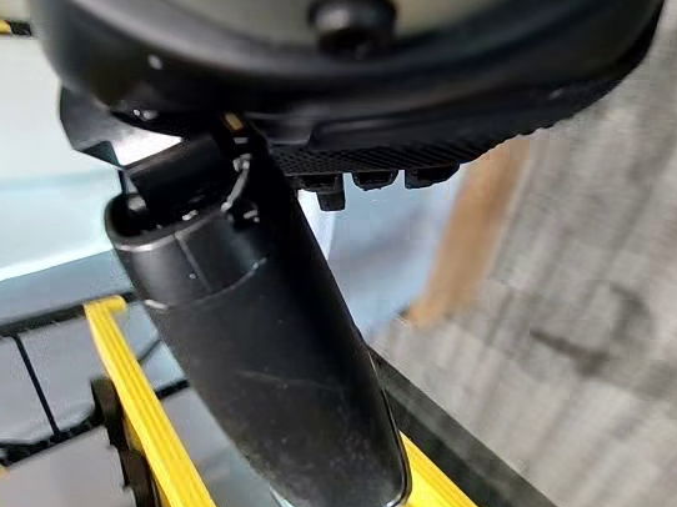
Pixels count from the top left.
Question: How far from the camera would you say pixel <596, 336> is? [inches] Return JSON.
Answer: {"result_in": 24.7}

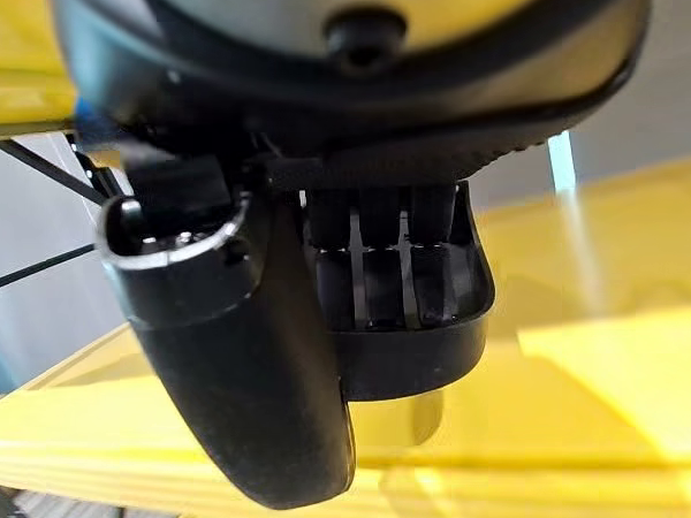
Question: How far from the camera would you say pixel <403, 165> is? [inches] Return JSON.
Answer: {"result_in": 2.6}

